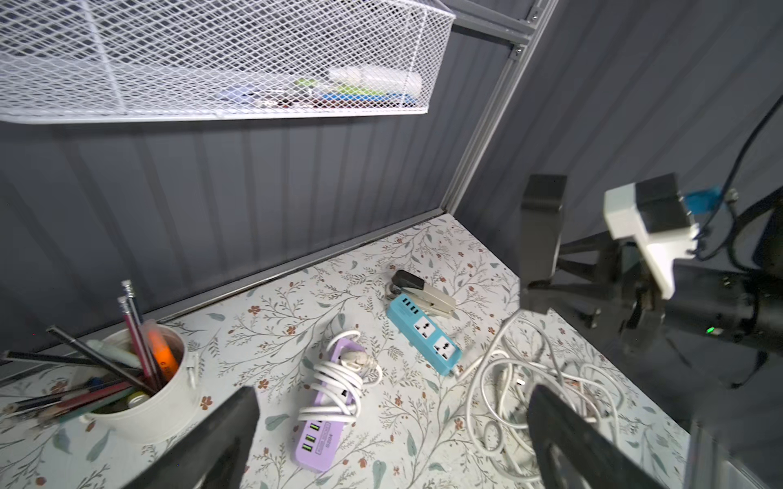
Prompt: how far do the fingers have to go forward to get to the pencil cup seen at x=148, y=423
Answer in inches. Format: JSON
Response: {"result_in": 4.9}

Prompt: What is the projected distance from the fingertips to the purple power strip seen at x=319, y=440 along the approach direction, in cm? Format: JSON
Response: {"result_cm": 14.3}

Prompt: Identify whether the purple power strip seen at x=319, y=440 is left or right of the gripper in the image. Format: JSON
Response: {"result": "left"}

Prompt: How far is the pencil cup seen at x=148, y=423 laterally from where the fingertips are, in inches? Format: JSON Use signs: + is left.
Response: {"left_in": 10.6}

